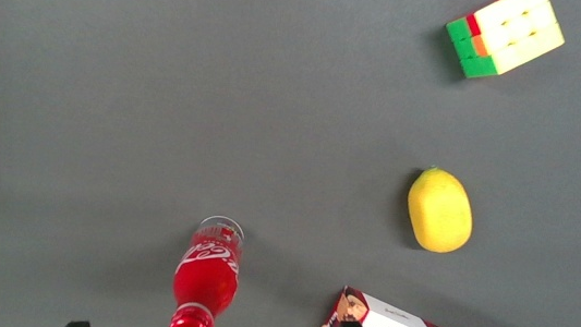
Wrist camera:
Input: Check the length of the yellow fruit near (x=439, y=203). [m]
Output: That's around 0.080 m.
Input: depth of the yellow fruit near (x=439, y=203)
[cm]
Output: Depth: 38.7 cm.
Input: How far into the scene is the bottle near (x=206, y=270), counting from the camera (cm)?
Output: Estimated at 33.0 cm.
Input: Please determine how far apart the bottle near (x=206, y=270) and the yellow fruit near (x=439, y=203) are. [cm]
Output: My estimate is 22.5 cm.
